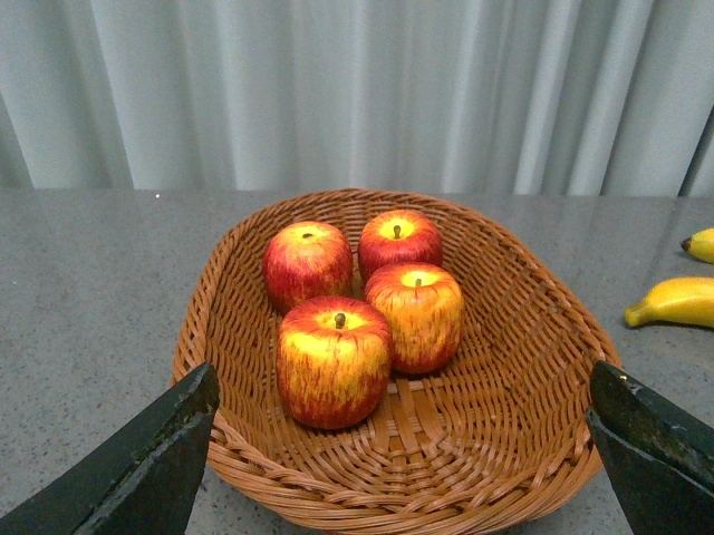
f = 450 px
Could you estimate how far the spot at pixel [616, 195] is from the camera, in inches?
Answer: Maybe 27 in.
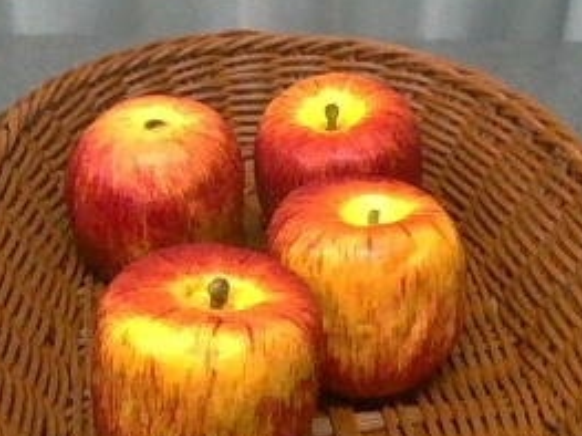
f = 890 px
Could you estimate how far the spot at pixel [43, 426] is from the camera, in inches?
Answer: Maybe 11 in.
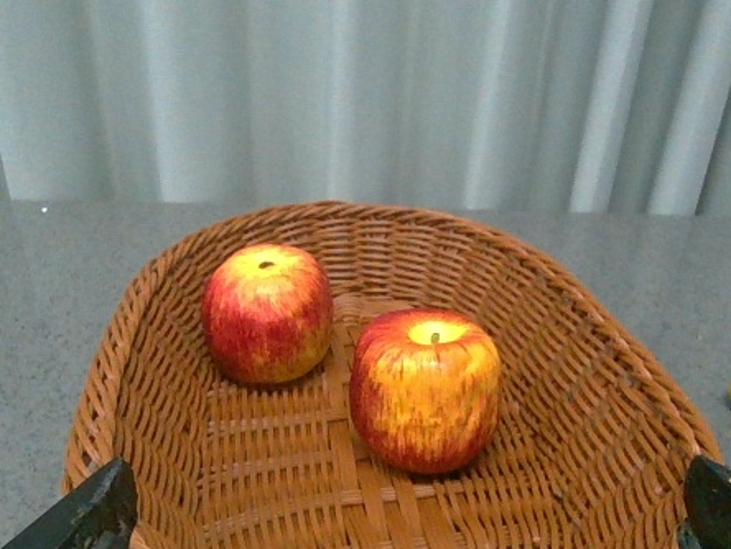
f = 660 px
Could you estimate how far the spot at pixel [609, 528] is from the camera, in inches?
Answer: Maybe 10 in.
